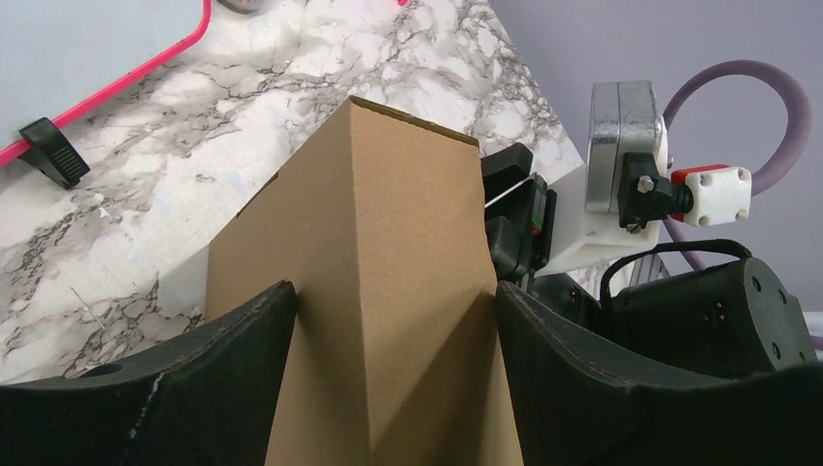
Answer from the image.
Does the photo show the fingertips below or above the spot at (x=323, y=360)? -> above
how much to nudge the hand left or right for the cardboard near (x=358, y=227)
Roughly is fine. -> 1 centimetre to the left
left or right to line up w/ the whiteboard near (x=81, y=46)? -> left
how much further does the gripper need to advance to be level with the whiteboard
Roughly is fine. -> about 13 centimetres
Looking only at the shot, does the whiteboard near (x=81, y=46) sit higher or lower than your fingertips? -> higher
